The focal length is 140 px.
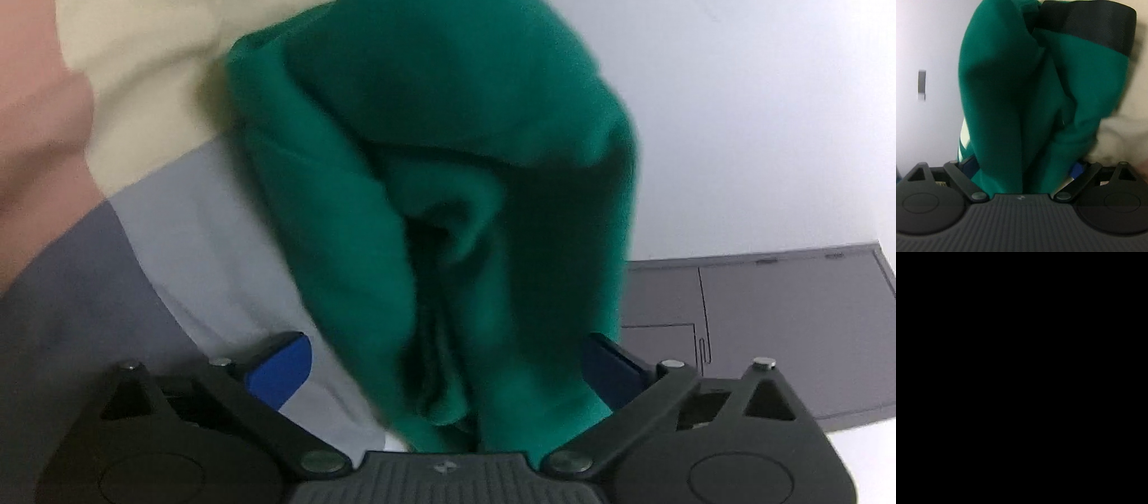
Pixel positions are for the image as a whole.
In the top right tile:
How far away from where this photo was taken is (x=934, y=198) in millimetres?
49

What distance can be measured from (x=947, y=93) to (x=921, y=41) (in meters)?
0.672

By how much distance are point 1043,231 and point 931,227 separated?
0.039 m

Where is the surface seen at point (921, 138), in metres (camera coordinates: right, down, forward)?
(-1.294, 0.172, 1.532)

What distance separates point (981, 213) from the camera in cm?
4.8

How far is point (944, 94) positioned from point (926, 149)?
2.737ft

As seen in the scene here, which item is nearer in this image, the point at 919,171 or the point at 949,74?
the point at 919,171

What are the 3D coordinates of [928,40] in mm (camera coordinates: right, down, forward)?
(-943, -850, 1039)

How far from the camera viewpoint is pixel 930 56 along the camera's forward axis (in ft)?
3.714

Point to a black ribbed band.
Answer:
(1087,25)

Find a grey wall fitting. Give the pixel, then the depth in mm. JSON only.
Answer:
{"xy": [922, 85], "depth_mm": 1240}

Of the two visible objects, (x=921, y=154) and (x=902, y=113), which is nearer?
(x=902, y=113)

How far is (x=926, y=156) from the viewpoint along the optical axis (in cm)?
168.9

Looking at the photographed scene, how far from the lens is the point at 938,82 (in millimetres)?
1303

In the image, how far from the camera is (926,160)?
1717mm

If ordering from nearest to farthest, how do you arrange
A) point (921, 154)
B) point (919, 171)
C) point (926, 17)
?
point (919, 171) < point (926, 17) < point (921, 154)

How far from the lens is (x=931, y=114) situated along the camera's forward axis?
4.734 feet

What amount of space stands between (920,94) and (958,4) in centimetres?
105.0

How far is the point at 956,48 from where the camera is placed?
1204 mm
